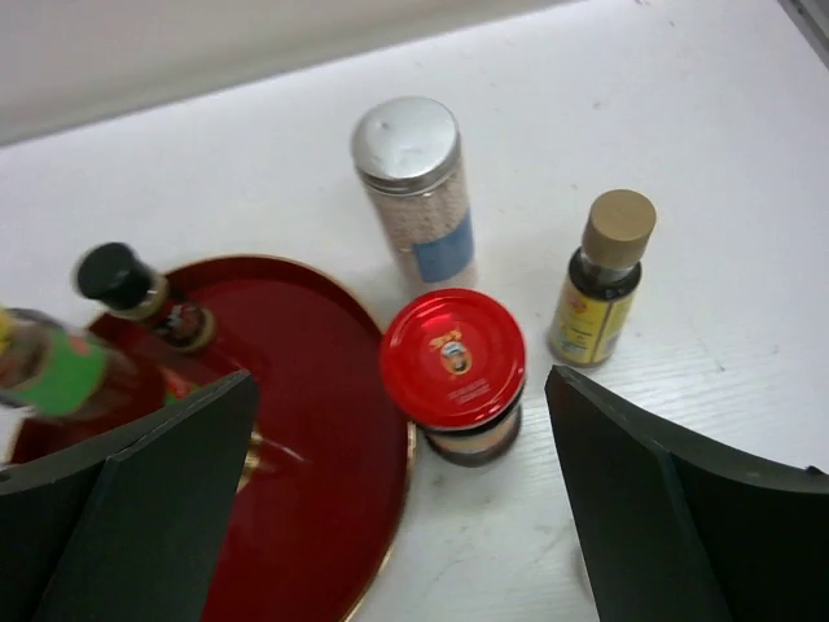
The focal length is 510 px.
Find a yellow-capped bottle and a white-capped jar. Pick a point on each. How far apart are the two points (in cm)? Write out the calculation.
Yellow-capped bottle: at (602, 279), depth ≈ 25.2 cm
White-capped jar: at (407, 139), depth ≈ 26.7 cm
Gap in the image plane ≈ 12.3 cm
Depth gap = 26.7 − 25.2 = 1.5 cm
Straight-line distance = √(gap in the image plane² + depth gap²) = √(12.3² + 1.5²) = 12.4 cm
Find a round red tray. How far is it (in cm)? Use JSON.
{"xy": [315, 517], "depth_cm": 33.5}
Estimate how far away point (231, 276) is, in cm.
42.3
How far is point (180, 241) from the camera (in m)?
0.46
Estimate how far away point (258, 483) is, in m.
0.35
